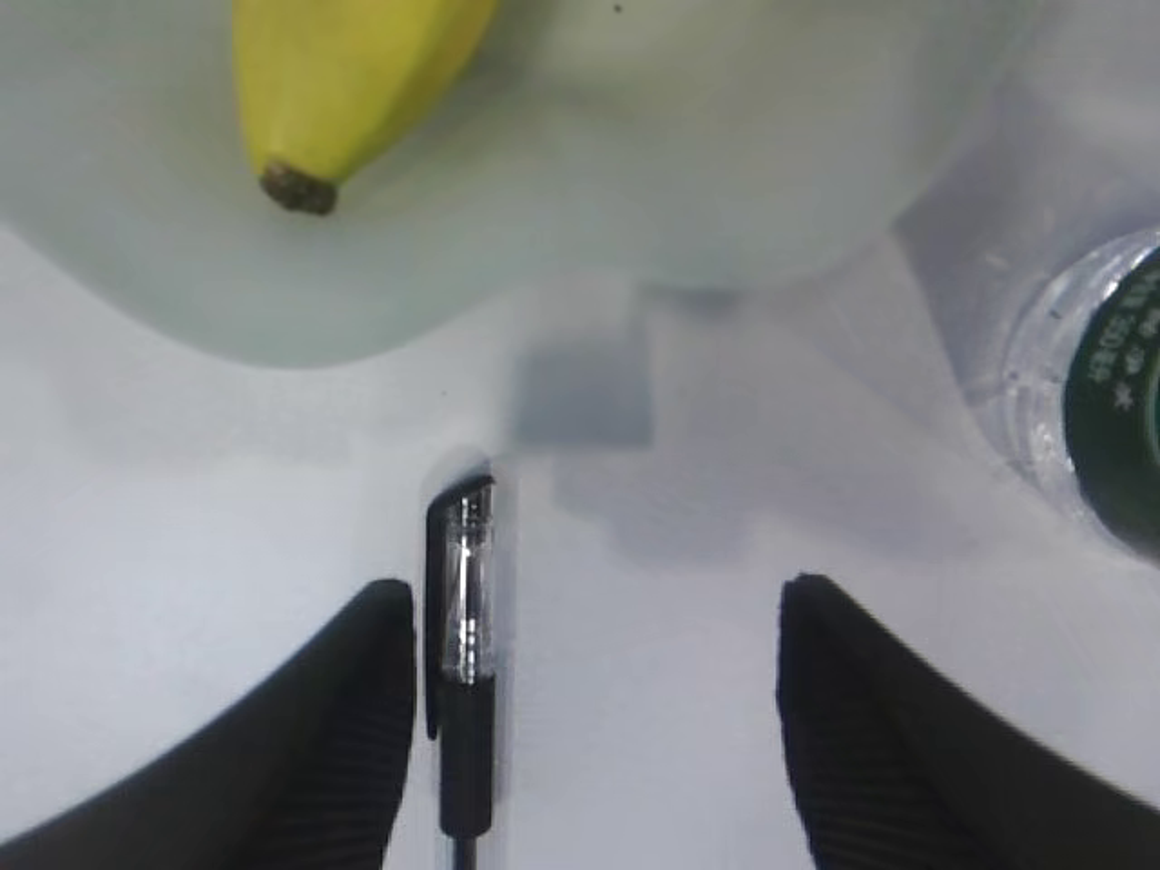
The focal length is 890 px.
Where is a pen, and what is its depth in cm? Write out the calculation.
Location: (461, 521)
Endpoints: (429, 673), (496, 673)
Apparent size = 496 - 429 = 67 px
True size ≈ 1.3 cm
Distance from the camera = focal length · true size / apparent size = 890 · 1.3 / 67 = 17.3 cm
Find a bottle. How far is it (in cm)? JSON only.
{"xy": [1073, 417], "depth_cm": 14.5}
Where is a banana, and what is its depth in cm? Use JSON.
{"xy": [336, 77], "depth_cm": 11.7}
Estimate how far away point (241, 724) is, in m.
0.08
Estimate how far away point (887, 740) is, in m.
0.08
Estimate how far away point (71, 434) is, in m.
0.16
